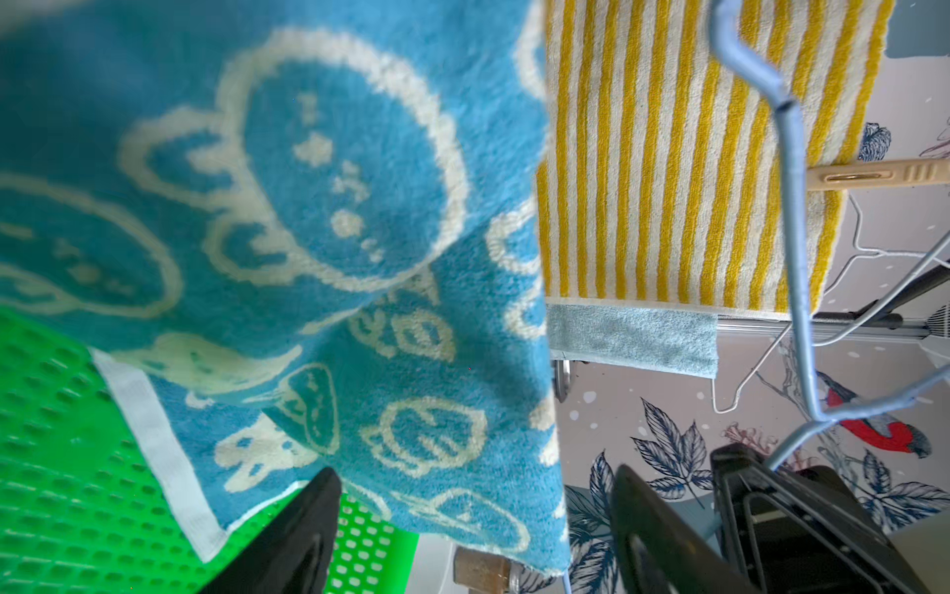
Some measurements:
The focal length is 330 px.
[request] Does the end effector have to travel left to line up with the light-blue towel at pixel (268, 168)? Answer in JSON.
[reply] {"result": true}
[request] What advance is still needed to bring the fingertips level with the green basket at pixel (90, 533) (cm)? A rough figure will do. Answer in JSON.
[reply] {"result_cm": 3}
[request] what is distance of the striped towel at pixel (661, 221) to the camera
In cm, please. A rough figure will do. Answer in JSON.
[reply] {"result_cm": 25}
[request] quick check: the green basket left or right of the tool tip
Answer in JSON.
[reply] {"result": "left"}
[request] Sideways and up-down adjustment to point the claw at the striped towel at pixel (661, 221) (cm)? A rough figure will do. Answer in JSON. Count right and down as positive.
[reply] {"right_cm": 14, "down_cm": -2}
